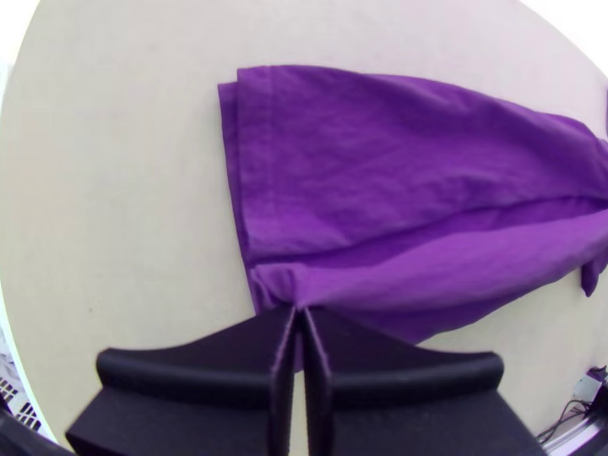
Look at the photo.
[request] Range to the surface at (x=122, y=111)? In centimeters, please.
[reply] 18.1
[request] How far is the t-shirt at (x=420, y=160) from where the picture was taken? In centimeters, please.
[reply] 20.7
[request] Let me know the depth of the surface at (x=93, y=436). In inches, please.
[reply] 1.0
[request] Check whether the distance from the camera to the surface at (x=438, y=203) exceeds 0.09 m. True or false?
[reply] True.
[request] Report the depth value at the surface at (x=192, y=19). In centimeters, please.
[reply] 18.2
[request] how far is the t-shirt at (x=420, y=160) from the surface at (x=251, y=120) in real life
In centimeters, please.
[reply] 12.9
